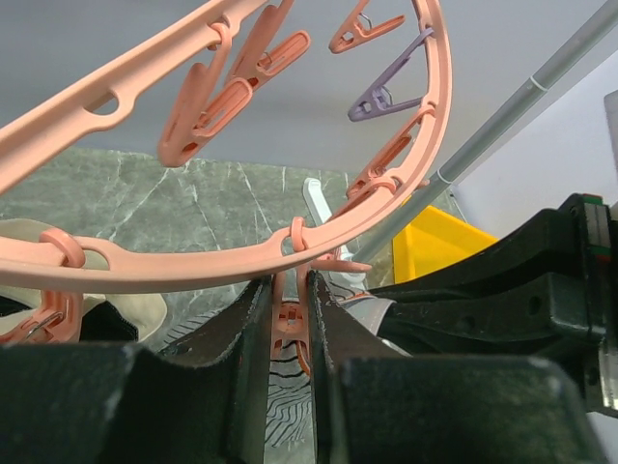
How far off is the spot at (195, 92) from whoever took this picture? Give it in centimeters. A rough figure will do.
Approx. 17 centimeters.
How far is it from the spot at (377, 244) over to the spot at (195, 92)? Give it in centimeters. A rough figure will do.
Approx. 42 centimeters.
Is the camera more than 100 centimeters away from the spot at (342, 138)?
No.
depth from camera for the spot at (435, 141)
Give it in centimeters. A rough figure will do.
Approx. 19 centimeters.
